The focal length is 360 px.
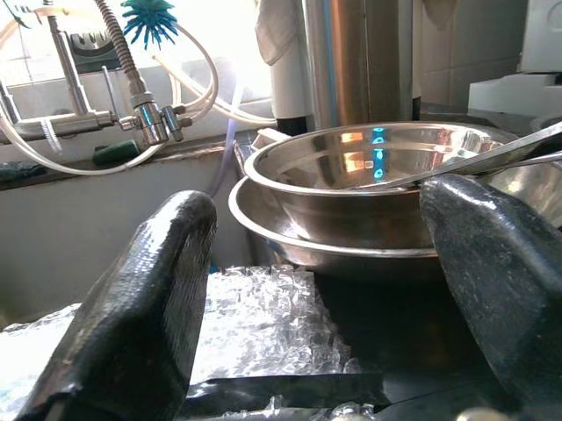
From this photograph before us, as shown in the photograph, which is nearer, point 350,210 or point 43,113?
point 350,210

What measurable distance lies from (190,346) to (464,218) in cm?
6.6

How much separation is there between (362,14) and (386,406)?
342mm

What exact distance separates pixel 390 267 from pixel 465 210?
52mm

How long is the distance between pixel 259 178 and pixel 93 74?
468 millimetres

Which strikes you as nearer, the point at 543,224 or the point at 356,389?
the point at 543,224

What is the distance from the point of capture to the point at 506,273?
2.53 inches

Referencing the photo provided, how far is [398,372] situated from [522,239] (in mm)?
58

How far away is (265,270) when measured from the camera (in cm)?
15.4

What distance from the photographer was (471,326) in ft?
0.258

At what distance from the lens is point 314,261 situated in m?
0.137

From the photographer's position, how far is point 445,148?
21.1 centimetres

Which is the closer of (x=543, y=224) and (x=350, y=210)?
(x=543, y=224)

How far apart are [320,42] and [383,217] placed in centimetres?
27.5

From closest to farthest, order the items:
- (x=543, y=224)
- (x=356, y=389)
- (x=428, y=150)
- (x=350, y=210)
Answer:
1. (x=543, y=224)
2. (x=356, y=389)
3. (x=350, y=210)
4. (x=428, y=150)

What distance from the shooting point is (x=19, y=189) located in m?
0.502

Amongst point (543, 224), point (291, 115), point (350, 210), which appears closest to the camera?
point (543, 224)

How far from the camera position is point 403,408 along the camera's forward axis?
90 mm

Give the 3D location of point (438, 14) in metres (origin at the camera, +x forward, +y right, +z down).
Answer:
(0.465, 0.213, -0.251)

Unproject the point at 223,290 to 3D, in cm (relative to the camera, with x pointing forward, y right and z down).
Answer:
(13.9, -2.1, 3.4)

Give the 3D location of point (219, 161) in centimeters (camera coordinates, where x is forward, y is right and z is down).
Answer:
(54.0, -8.9, -6.5)

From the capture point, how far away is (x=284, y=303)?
13.2 centimetres

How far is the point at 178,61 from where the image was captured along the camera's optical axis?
0.536 m
